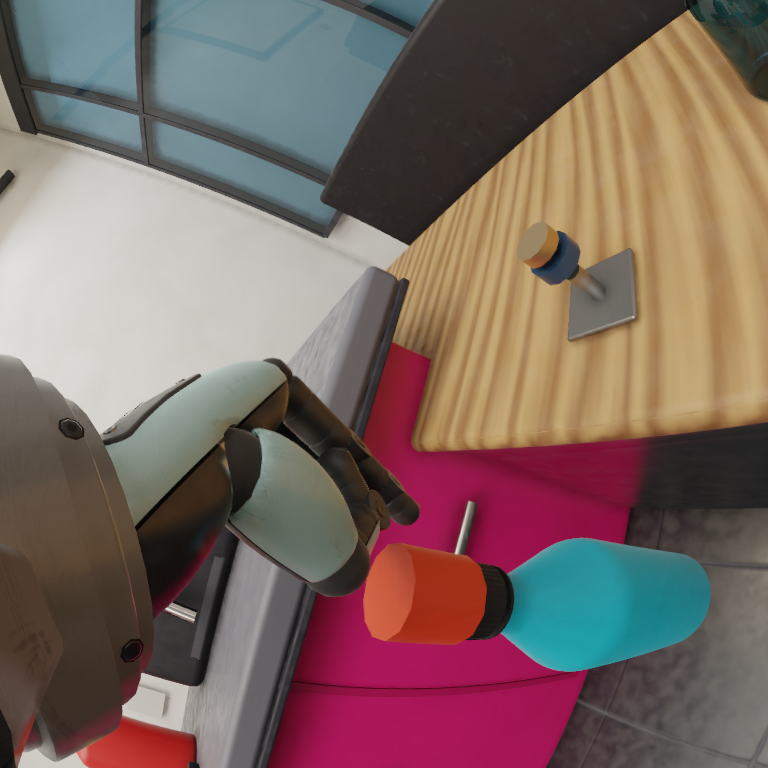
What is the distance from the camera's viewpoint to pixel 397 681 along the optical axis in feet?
1.837

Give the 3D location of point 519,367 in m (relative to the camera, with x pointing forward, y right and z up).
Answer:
(0.456, 0.166, 0.020)

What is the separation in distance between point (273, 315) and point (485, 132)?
4.259 feet

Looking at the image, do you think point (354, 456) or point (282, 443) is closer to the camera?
point (282, 443)

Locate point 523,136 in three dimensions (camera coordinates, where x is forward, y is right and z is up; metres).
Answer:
(0.694, 0.305, 0.541)

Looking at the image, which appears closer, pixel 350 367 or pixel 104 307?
pixel 350 367

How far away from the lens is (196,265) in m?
1.633

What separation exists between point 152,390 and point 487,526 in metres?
1.450

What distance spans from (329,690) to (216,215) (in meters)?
1.964

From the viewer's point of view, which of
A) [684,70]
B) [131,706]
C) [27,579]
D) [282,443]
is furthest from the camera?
[131,706]

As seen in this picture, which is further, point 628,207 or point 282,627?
point 282,627

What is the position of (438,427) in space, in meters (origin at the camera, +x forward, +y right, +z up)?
(0.583, 0.083, -0.066)

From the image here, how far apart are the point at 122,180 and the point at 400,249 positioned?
1529mm

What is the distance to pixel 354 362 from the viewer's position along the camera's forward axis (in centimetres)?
55.8

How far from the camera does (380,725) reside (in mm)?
527

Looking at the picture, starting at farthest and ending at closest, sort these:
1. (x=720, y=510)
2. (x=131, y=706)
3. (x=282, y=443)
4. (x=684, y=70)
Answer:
(x=131, y=706) → (x=720, y=510) → (x=684, y=70) → (x=282, y=443)

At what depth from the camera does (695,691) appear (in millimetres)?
475

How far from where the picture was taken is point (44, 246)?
1303 millimetres

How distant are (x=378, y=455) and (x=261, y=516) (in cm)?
55.8

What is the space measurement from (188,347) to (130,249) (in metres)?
0.592

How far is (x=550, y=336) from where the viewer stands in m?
0.421

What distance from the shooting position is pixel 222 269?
168.4cm

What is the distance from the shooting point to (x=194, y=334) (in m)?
1.588
